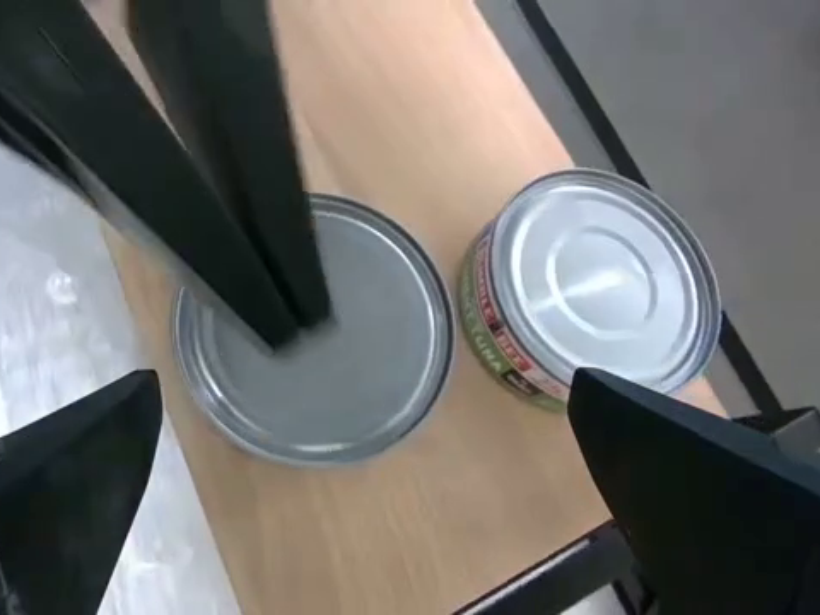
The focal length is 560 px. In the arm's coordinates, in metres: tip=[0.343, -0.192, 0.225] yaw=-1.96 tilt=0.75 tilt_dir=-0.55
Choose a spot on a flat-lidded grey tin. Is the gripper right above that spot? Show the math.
Flat-lidded grey tin: at (313, 404)
Where the gripper would land: (324, 457)
Gap right in the picture ≈ -0.009 m
Gap up in the picture ≈ 0.011 m
Picture right, in the arm's axes = (cos(yaw), sin(yaw)) = (cos(-1.96), sin(-1.96)) = (-0.379, -0.925)
Picture up, in the arm's axes = (-sin(yaw), cos(yaw)) = (0.925, -0.379)
Move = gap right × picture right + gap up × picture up = -0.009 × (-0.379, -0.925) + 0.011 × (0.925, -0.379) = (0.014, 0.004) m
Target = tip + move = (0.343, -0.192) + (0.014, 0.004) = (0.357, -0.188) m
Distance to move = √(0.014² + 0.004²) = 0.015 m
Lined up (within 0.02 m)? 0.015 < 0.02, so yes
